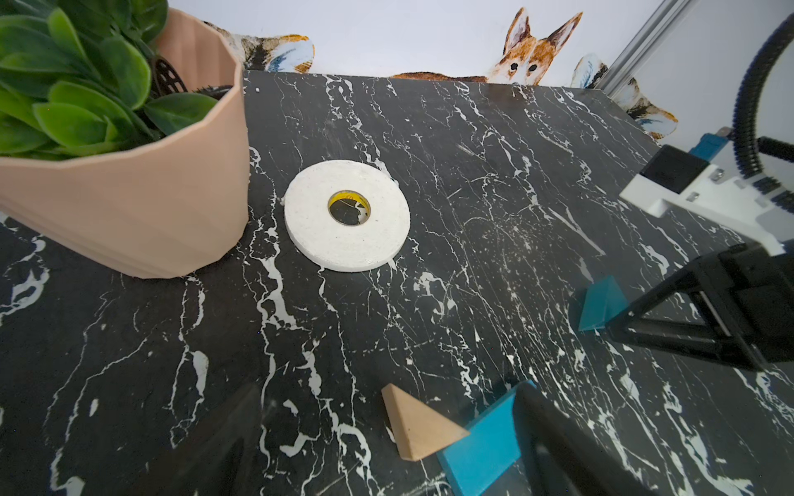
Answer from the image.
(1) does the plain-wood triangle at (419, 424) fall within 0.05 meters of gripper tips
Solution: No
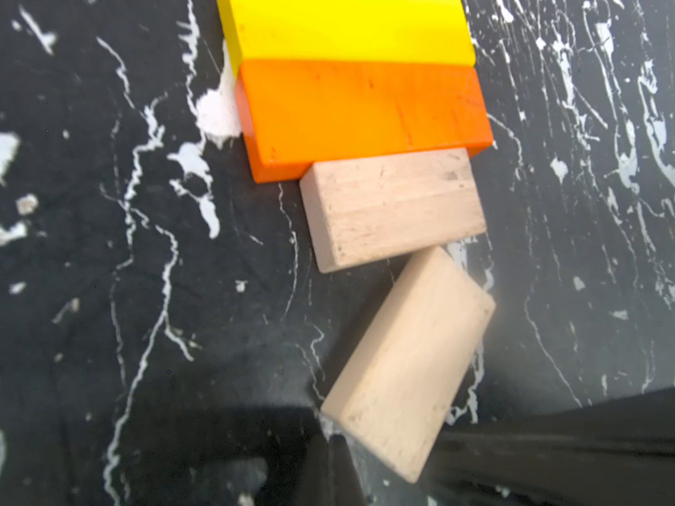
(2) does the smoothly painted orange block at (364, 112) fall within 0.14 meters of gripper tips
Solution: Yes
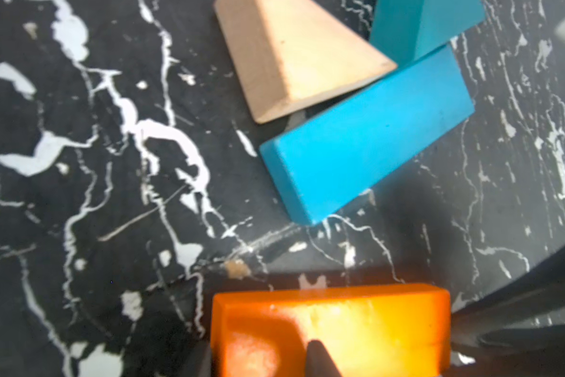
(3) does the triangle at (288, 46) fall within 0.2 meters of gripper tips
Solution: Yes
